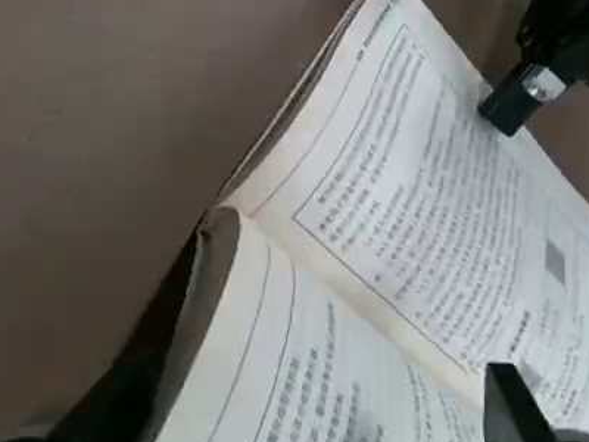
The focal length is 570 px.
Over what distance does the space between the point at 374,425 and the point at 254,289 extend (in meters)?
0.059

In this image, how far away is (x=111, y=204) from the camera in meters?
0.195

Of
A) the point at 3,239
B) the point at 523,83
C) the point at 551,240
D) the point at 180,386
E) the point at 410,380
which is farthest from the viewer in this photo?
the point at 551,240

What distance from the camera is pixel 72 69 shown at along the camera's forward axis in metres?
0.193

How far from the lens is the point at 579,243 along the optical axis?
0.335 meters

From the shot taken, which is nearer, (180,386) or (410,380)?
(180,386)

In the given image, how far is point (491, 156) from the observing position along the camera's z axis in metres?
0.298

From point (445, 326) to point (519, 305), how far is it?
0.050 m

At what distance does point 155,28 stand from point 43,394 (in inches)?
5.01

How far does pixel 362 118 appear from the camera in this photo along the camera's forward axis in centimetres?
24.4

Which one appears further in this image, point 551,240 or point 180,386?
point 551,240

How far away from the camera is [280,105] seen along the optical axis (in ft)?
0.775

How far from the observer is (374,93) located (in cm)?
25.2

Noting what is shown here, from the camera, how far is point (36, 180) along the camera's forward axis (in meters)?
0.184

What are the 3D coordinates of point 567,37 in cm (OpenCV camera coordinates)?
(13.2, -8.9, 26.0)

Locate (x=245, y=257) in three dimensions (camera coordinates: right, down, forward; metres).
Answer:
(-0.014, 0.011, 0.175)

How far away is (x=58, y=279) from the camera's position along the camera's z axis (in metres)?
0.184

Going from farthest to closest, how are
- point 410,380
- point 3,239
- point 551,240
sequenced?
1. point 551,240
2. point 410,380
3. point 3,239

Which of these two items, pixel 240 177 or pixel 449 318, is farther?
pixel 449 318

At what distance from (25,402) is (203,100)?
0.115 m

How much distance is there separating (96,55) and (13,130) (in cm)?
3.8

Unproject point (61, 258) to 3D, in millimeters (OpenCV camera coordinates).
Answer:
(-72, 11, 185)

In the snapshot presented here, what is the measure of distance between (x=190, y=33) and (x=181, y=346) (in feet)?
0.396
